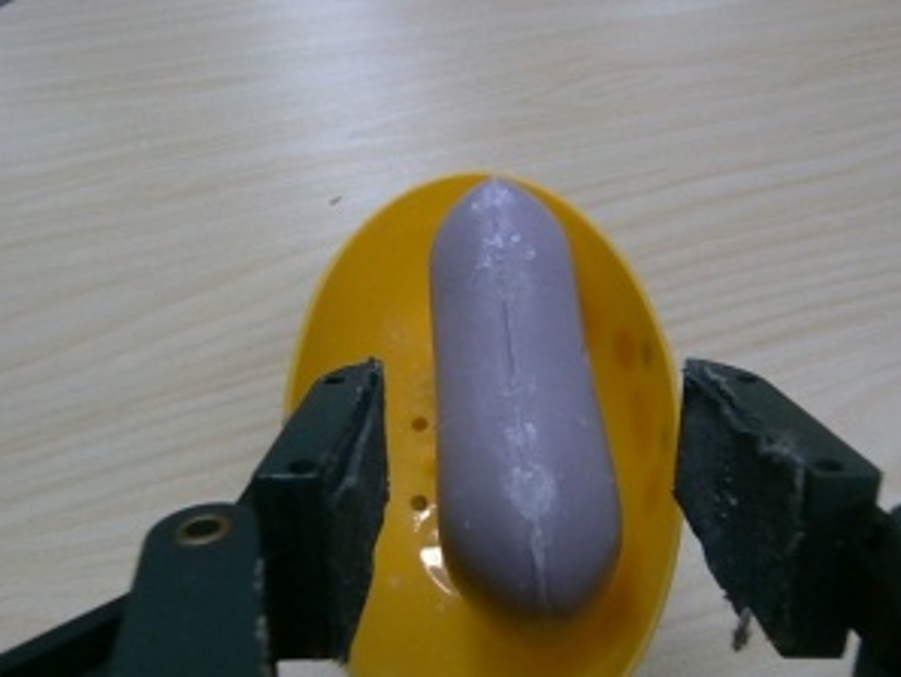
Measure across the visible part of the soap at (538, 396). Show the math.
Actual span ≈ 3.0 cm
Opposite edges: (438, 400), (595, 394)
Span in pixels = √((595 − 438)² + (400 − 394)²) = 157 px
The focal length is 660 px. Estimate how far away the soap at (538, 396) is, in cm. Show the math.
Depth = focal length × actual span / span in pixels = 660 × 3.0 / 157 = 12.6 cm
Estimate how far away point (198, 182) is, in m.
0.25
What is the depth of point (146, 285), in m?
0.22
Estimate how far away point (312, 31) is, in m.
0.31
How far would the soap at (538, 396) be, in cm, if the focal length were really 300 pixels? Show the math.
Depth = focal length × actual span / span in pixels = 300 × 3.0 / 157 = 5.7 cm
